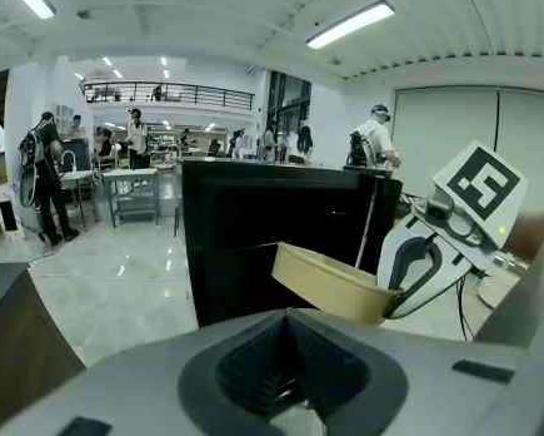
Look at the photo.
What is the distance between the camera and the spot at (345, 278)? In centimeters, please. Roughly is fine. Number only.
16
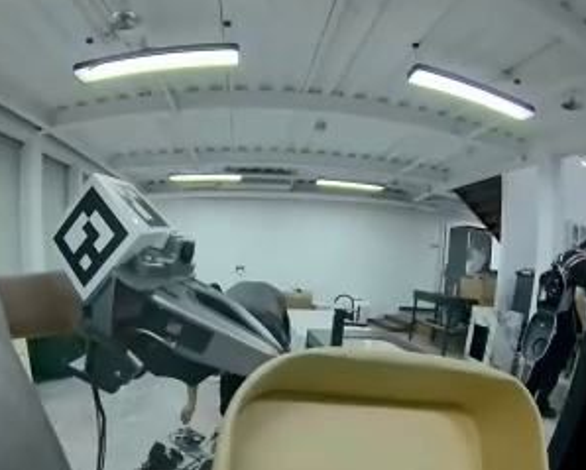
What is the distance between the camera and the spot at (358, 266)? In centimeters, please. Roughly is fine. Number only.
568
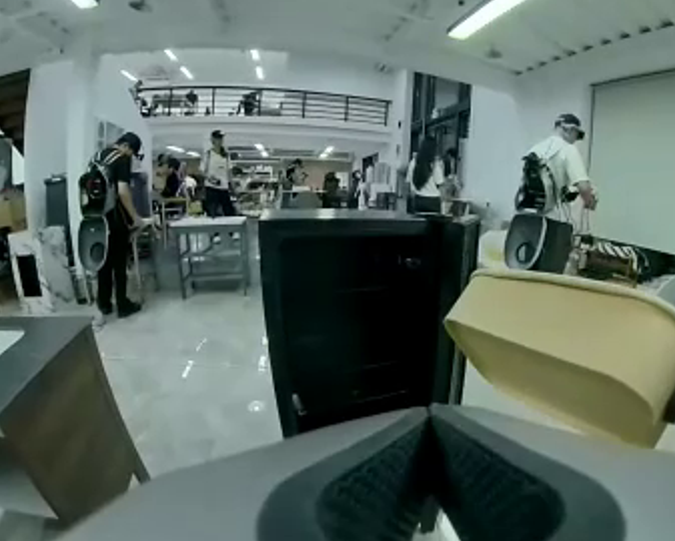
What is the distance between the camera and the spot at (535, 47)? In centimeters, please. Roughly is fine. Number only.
243
